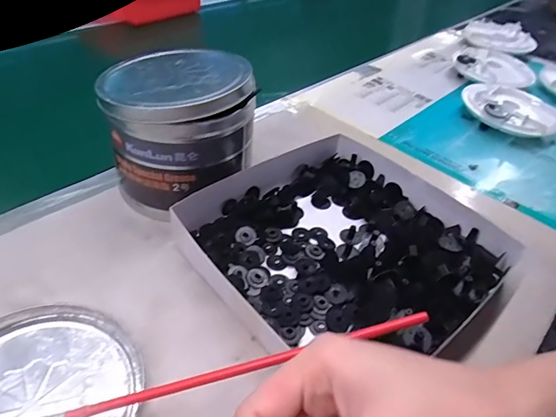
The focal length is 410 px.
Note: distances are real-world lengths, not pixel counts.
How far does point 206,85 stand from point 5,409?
0.824 ft

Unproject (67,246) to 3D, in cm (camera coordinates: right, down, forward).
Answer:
(-17.3, 3.1, 33.3)

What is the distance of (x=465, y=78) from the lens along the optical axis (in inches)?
25.65

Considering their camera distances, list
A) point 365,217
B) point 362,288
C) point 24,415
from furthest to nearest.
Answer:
1. point 365,217
2. point 362,288
3. point 24,415

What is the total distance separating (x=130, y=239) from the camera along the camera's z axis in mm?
345

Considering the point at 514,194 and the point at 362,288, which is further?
the point at 514,194

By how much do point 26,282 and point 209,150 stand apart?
17.3cm

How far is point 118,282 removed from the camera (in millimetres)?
306

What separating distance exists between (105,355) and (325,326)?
0.496ft

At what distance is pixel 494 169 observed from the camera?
466 millimetres

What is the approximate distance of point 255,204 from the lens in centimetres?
37.7

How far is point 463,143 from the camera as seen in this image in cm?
51.1

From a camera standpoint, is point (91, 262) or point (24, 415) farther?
point (91, 262)

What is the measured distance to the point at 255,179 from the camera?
390 millimetres

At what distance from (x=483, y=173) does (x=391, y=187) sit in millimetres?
136

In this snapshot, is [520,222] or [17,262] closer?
[17,262]

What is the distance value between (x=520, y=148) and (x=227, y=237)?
40.3 cm

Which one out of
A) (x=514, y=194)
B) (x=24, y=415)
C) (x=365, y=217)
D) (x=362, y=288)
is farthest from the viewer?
(x=514, y=194)

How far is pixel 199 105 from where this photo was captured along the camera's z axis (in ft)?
1.013

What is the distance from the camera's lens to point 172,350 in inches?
10.89

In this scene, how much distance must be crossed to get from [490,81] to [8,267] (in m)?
0.644

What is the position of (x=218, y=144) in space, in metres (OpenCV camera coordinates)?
(-0.052, -0.056, 0.354)

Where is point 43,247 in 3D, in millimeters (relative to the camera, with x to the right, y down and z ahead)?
(-189, 31, 329)
